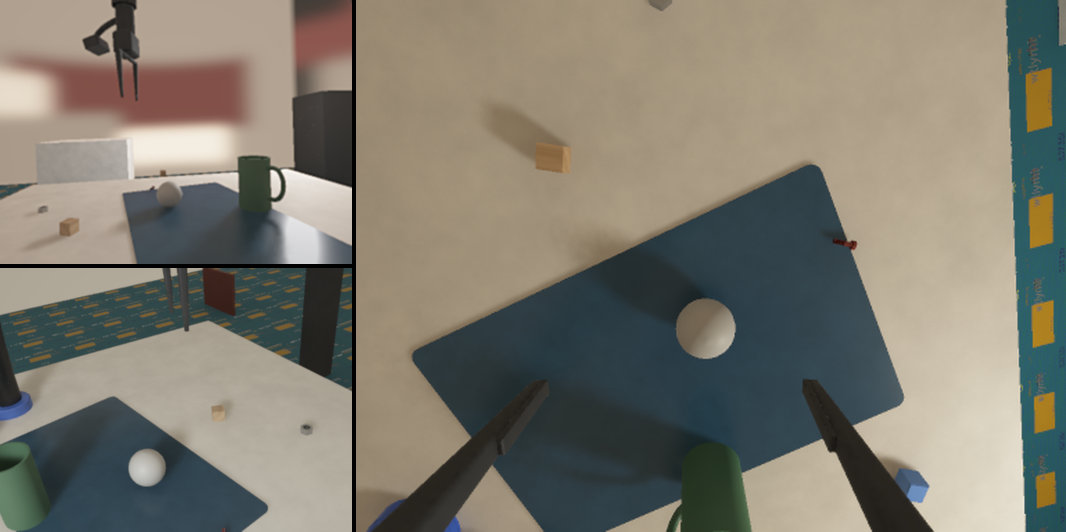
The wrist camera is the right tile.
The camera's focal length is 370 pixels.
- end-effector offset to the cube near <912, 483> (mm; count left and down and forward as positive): -247, 278, 235
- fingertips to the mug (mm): 290
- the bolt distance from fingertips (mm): 285
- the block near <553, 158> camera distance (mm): 316
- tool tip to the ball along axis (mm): 190
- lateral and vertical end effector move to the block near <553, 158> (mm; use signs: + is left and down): 120, -82
